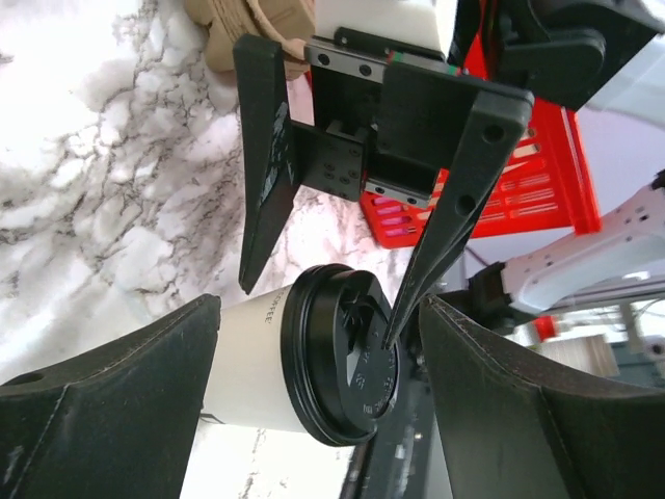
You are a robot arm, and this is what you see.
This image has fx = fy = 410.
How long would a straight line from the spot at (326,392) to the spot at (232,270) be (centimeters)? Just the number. 15.7
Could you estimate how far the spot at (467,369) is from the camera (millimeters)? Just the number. 98
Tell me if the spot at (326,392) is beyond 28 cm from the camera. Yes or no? No.
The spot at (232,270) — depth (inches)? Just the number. 11.9
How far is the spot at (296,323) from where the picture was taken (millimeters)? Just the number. 173
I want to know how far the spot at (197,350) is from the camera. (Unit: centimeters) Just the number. 12.9
